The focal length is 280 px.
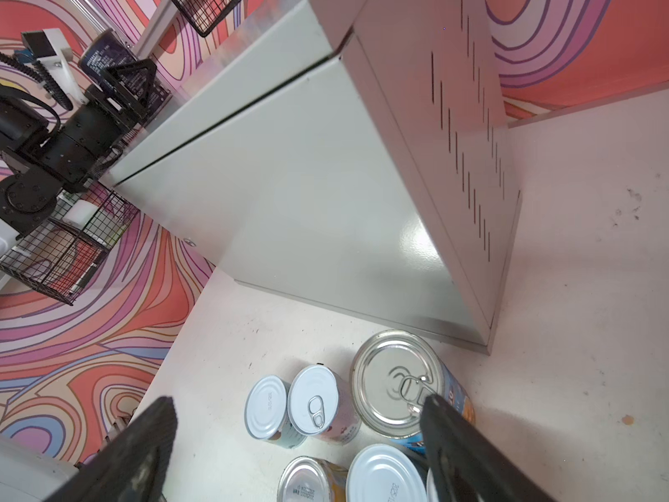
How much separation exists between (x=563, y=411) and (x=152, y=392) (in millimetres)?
746

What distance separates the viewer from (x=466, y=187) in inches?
9.82

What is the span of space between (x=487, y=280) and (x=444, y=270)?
0.111 m

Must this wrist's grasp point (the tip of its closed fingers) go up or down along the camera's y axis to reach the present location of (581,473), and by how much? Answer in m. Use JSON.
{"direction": "down", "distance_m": 0.119}

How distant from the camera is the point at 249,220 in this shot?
30.6 cm

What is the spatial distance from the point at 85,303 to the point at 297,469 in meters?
0.638

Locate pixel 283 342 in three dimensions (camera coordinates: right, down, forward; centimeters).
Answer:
(-9.5, 15.5, 49.8)

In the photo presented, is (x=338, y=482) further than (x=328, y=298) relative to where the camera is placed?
No

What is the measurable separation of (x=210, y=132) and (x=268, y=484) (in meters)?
0.420

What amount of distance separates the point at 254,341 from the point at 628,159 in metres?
0.588

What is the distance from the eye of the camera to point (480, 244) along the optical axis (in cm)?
28.7

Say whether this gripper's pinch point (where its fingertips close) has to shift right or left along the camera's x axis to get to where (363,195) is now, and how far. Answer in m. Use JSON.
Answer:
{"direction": "right", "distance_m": 0.032}

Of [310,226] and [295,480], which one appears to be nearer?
[310,226]

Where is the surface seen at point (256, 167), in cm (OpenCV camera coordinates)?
(-6.2, -6.0, 21.2)

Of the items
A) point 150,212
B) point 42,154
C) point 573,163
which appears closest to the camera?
point 42,154

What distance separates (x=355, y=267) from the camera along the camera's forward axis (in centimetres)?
29.5

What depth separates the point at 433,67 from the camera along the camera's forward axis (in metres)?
0.190

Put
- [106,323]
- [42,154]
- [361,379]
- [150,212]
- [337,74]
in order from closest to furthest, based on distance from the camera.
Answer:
[337,74] → [361,379] → [42,154] → [150,212] → [106,323]

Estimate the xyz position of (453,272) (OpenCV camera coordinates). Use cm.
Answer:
(9.0, 1.6, 23.4)

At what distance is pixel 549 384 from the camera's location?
299mm

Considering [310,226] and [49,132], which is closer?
[310,226]

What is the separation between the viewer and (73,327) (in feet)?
1.893

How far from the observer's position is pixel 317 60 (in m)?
0.123

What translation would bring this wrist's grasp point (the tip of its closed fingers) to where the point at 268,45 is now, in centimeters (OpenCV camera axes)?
(-1.6, -13.7, 3.1)

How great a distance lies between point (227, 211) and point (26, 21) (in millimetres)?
707

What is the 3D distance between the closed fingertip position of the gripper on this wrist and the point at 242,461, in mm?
423

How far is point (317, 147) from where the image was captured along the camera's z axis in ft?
0.548
